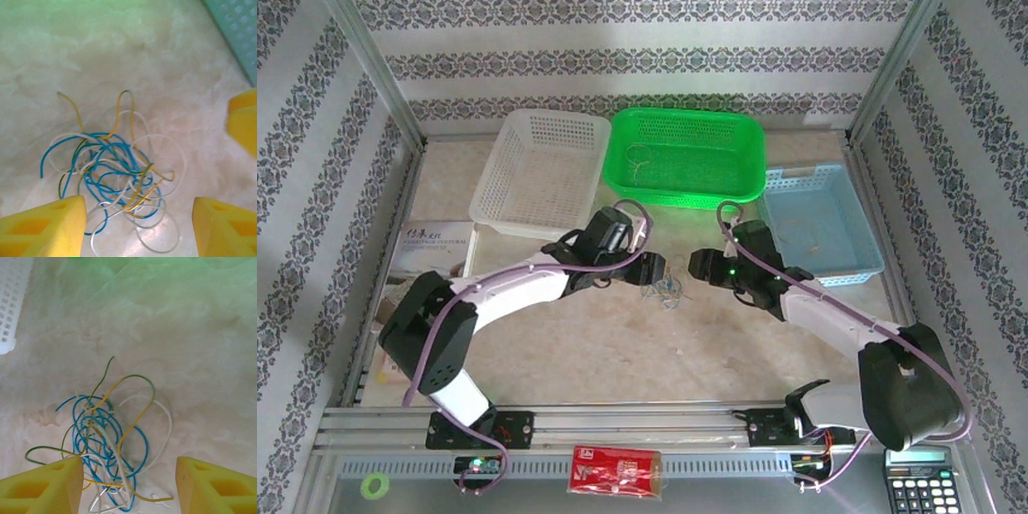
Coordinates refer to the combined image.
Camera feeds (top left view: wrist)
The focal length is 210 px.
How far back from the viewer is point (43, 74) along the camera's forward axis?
0.190 meters

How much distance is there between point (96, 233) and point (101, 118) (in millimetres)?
101

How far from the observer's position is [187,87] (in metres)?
0.256

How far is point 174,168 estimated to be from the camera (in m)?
0.224

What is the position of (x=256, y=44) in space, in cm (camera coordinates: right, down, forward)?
(17.1, -11.2, 27.2)

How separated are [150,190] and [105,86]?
0.358 feet

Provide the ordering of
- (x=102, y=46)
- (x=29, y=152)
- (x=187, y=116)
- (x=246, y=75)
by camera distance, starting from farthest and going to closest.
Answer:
(x=246, y=75) → (x=187, y=116) → (x=102, y=46) → (x=29, y=152)

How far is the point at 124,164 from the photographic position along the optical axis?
0.195 metres

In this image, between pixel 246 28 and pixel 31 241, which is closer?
pixel 31 241

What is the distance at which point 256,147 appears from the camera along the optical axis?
0.112m

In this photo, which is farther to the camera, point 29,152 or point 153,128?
point 153,128

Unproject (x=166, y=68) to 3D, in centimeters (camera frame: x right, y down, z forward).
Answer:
(4.5, -7.1, 24.9)

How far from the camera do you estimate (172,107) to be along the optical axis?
0.788 feet

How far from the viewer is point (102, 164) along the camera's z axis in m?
0.192

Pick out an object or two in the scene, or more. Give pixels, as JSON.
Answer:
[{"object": "cables", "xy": [114, 171]}]

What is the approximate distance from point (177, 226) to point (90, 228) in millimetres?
89

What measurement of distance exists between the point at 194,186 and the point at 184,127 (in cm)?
6.7

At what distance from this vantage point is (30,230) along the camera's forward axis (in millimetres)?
75
